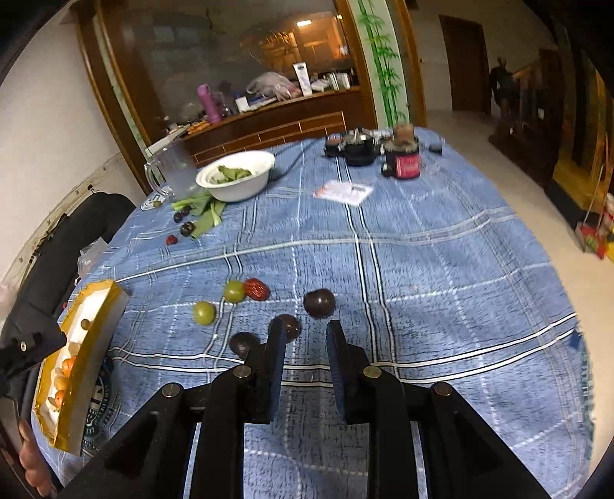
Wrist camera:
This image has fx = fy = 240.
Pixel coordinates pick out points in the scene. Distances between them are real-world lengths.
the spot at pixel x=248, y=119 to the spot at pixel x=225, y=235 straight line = 0.88 m.
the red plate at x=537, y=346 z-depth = Not visible.
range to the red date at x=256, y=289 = 0.24 m.
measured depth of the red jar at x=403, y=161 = 0.31 m.
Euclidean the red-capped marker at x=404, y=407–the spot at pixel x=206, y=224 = Not found.
